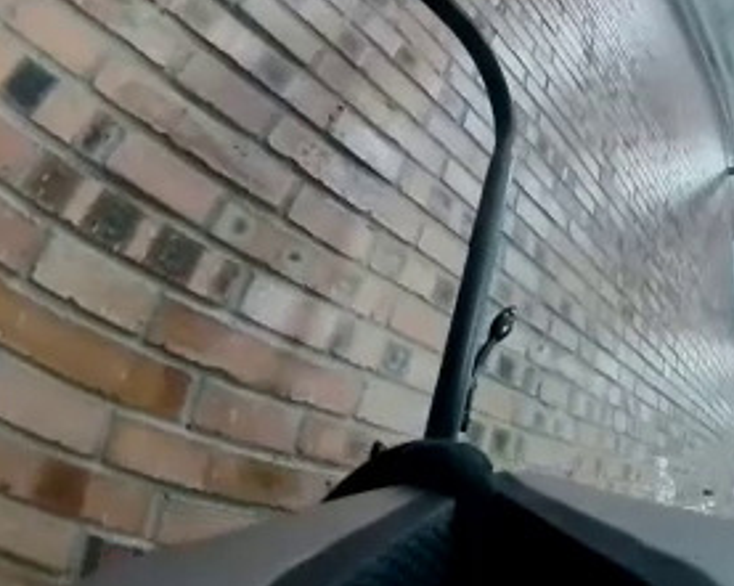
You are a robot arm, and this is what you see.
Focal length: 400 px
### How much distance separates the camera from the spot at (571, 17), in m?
The estimated depth of the spot at (571, 17) from the camera is 0.984 m.

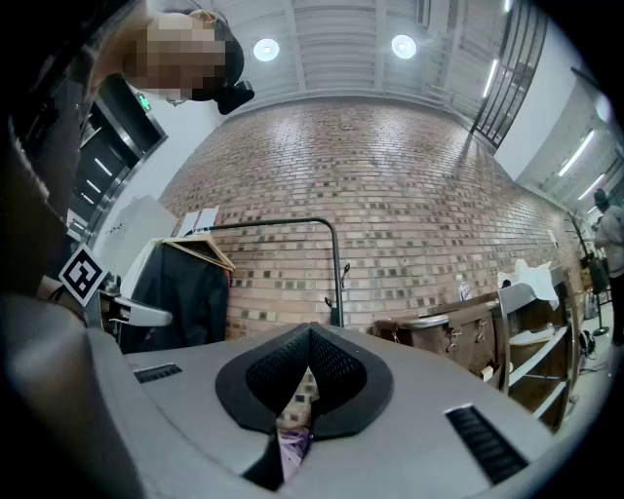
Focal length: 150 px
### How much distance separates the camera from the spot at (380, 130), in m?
The estimated depth of the spot at (380, 130) from the camera is 1.613 m.

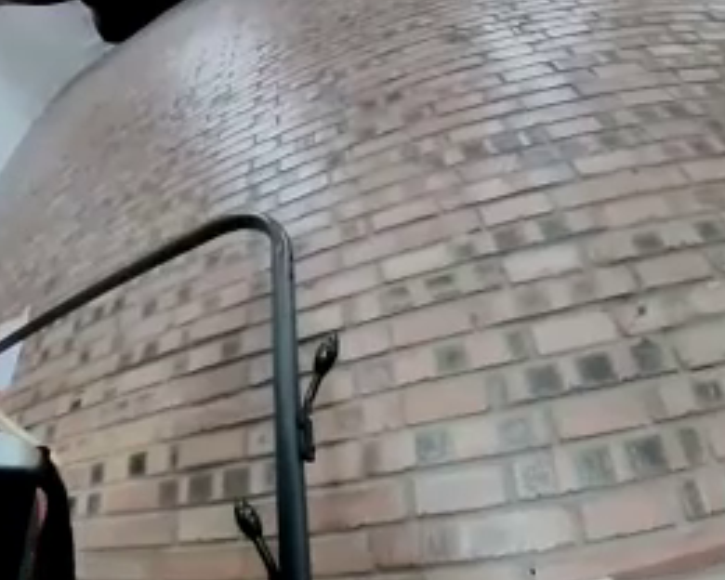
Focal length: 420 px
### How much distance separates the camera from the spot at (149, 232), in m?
The estimated depth of the spot at (149, 232) from the camera is 1.097 m.

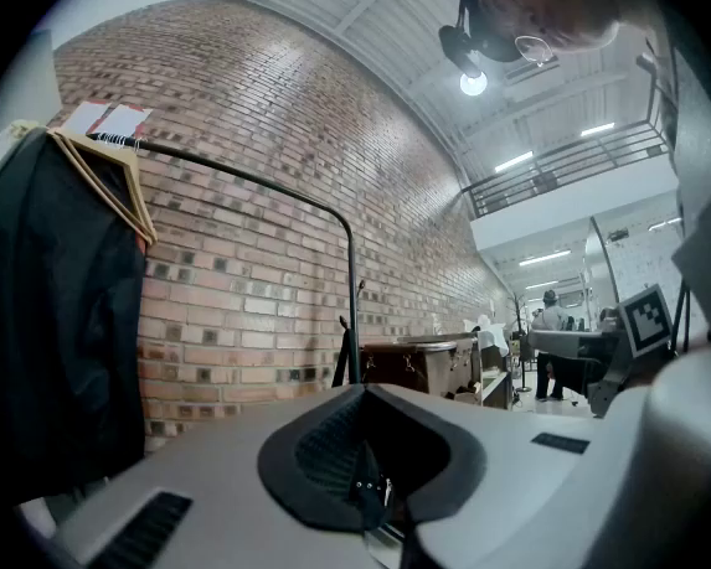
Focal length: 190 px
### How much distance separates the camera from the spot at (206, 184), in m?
The estimated depth of the spot at (206, 184) from the camera is 0.585 m.

